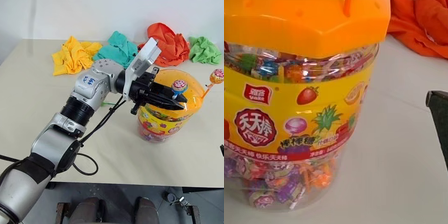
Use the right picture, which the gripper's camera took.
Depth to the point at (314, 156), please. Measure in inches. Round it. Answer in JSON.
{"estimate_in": 10}
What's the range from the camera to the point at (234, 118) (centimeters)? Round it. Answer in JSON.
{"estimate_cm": 23}
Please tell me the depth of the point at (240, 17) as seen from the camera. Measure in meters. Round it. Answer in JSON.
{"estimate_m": 0.17}
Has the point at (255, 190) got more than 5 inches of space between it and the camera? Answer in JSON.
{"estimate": true}
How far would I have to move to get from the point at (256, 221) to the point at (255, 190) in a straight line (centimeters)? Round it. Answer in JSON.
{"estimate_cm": 4}
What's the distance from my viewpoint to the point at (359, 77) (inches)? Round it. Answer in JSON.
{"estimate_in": 9}
